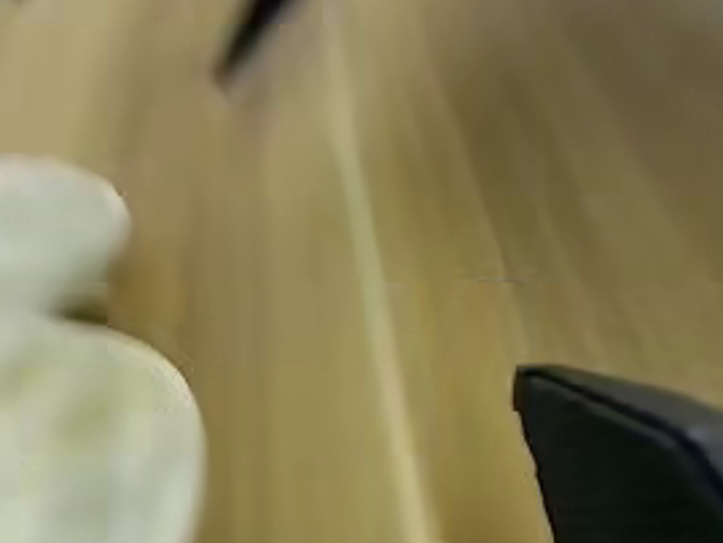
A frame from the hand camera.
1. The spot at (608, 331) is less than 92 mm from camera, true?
No.
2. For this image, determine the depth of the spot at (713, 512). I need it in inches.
Depth: 3 in.
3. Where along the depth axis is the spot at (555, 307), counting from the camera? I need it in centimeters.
About 20 cm.
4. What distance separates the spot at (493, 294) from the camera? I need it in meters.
It's about 0.21 m away.
